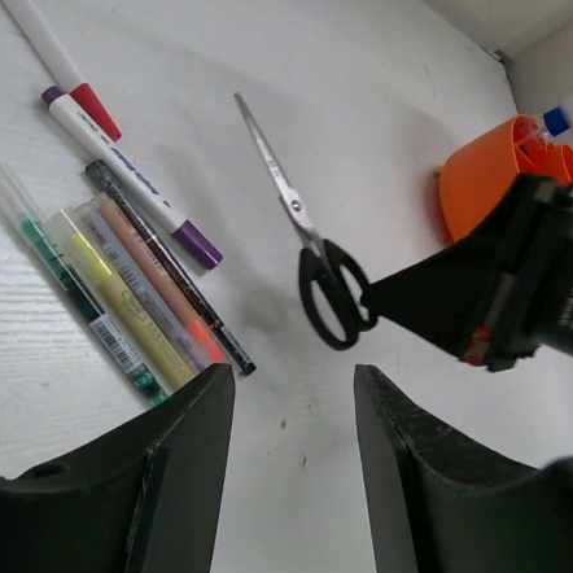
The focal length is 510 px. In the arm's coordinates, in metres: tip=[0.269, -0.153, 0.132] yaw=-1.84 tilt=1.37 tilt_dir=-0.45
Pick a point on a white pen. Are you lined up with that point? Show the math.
White pen: at (77, 122)
Spot straight below the gripper: (119, 434)
Gap right in the picture ≈ -0.050 m
Gap up in the picture ≈ 0.149 m
Picture right, in the arm's axes = (cos(yaw), sin(yaw)) = (cos(-1.84), sin(-1.84)) = (-0.266, -0.964)
Picture up, in the arm's axes = (-sin(yaw), cos(yaw)) = (0.964, -0.266)
Move = gap right × picture right + gap up × picture up = -0.050 × (-0.266, -0.964) + 0.149 × (0.964, -0.266) = (0.157, 0.009) m
Target = tip + move = (0.269, -0.153) + (0.157, 0.009) = (0.426, -0.144) m
Distance to move = √(0.157² + 0.009²) = 0.157 m
Lined up (within 0.02 m)? 0.157 ≥ 0.02, so no
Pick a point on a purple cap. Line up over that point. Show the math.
Purple cap: at (188, 236)
Spot straight below the gripper: (119, 434)
Gap right in the picture ≈ 0.019 m
Gap up in the picture ≈ 0.111 m
Picture right, in the arm's axes = (cos(yaw), sin(yaw)) = (cos(-1.84), sin(-1.84)) = (-0.266, -0.964)
Picture up, in the arm's axes = (-sin(yaw), cos(yaw)) = (0.964, -0.266)
Move = gap right × picture right + gap up × picture up = 0.019 × (-0.266, -0.964) + 0.111 × (0.964, -0.266) = (0.102, -0.048) m
Target = tip + move = (0.269, -0.153) + (0.102, -0.048) = (0.371, -0.201) m
Distance to move = √(0.102² + (-0.048)²) = 0.113 m
Lined up before moving (within 0.02 m)? 0.113 ≥ 0.02, so no
